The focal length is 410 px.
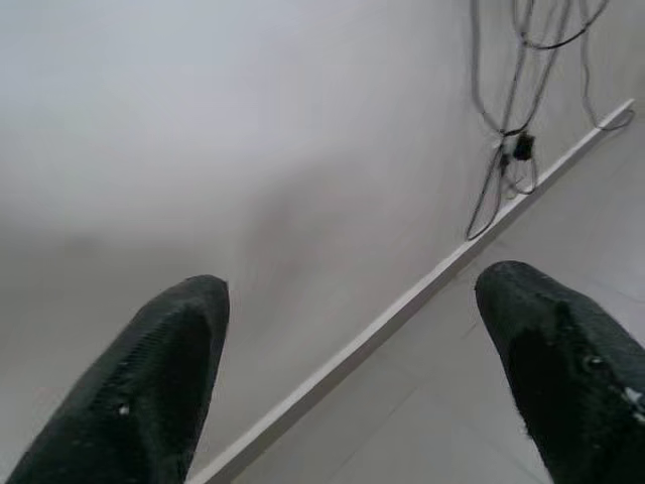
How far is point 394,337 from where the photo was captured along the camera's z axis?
36.63 inches

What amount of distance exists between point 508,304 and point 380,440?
2.638 ft

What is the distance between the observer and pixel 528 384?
0.078 metres

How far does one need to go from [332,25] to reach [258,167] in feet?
0.569

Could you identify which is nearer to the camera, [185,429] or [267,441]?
[185,429]

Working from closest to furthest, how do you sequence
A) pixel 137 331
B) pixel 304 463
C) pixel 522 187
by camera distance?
pixel 137 331 → pixel 304 463 → pixel 522 187

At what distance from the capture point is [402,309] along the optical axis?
3.070 ft

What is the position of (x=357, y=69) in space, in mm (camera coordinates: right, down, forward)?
(43, -204, 504)

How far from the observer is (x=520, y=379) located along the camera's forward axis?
8.1cm

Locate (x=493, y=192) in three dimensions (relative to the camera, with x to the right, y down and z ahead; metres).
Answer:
(0.411, -0.106, 0.990)

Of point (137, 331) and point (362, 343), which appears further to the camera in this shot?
point (362, 343)

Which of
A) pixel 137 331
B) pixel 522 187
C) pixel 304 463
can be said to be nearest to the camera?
pixel 137 331

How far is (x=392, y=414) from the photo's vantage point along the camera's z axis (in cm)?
81.9

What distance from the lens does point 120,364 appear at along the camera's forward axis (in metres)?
0.063

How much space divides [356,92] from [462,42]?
0.717ft

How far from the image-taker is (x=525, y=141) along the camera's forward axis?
953mm

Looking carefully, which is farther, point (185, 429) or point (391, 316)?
point (391, 316)

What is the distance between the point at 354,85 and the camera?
0.513 meters

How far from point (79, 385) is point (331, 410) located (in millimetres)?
844

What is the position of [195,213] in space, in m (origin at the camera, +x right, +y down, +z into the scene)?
(-0.137, -0.025, 0.445)

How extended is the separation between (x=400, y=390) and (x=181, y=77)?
72.5 centimetres

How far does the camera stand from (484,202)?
985mm

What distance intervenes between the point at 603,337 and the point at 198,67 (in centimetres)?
38.1
